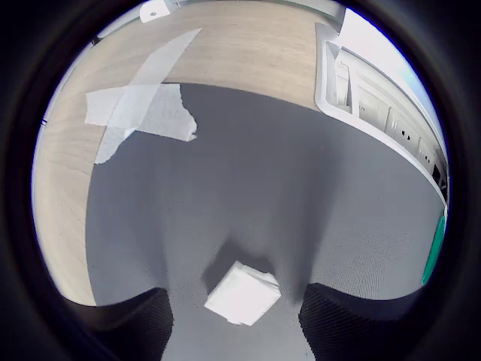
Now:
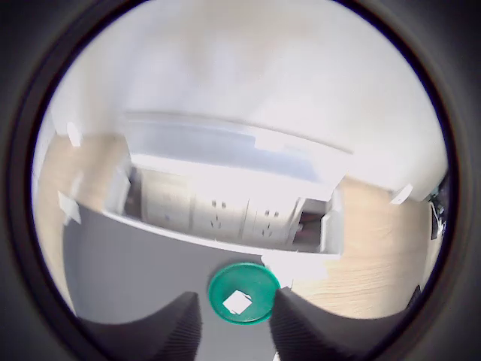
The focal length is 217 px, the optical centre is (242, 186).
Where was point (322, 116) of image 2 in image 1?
out of view
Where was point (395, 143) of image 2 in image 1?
out of view
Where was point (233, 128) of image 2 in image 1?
out of view
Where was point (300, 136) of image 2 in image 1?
out of view
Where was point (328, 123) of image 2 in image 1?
out of view
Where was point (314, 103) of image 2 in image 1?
out of view
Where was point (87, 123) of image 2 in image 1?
out of view
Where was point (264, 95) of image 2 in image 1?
out of view
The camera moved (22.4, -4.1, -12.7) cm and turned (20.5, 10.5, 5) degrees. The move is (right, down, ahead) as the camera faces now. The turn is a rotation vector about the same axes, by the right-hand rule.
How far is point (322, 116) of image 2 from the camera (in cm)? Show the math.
Match in image 1: out of view, so can't triangulate
Estimated depth ≈ 20.2 cm
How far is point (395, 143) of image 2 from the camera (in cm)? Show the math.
Match in image 1: out of view, so can't triangulate
Estimated depth ≈ 19.4 cm
